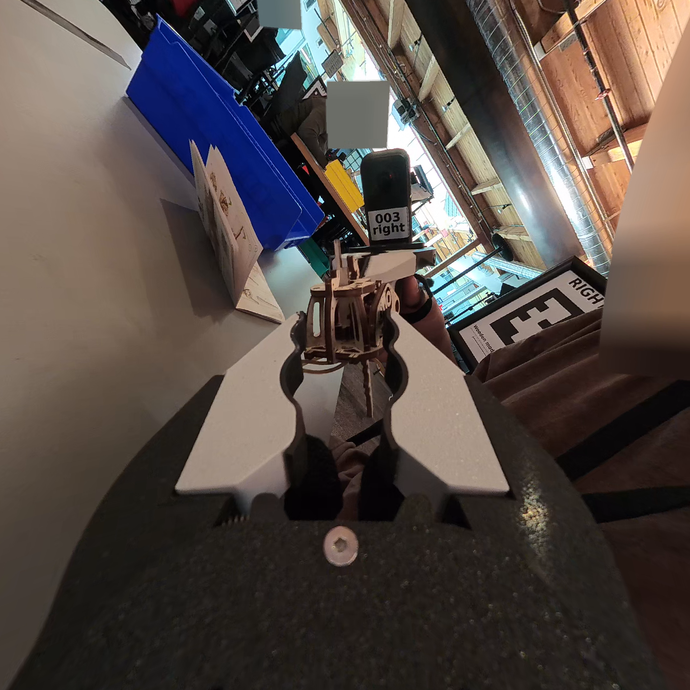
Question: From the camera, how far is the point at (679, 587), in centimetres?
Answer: 13.5 centimetres, roughly.

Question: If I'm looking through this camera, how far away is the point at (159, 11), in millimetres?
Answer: About 1963 millimetres.

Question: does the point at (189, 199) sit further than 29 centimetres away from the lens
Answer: yes

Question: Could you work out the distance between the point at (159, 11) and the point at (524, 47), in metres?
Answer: Estimated: 3.120 metres.

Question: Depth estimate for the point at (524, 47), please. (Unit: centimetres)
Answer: Roughly 274.8 centimetres.

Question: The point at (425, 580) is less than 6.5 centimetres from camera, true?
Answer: yes

